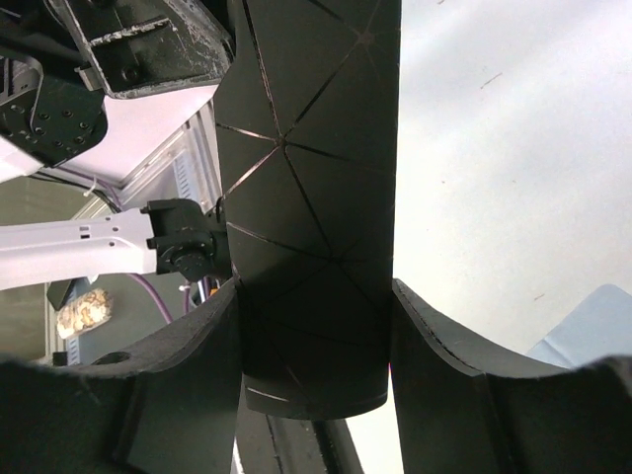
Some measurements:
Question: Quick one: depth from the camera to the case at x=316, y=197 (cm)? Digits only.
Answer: 11.7

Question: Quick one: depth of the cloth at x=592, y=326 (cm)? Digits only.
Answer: 32.8

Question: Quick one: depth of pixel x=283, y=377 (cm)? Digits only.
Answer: 13.2

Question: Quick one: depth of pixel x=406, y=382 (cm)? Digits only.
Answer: 11.0

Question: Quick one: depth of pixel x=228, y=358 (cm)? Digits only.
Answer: 10.9

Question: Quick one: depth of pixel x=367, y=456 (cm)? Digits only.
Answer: 40.8

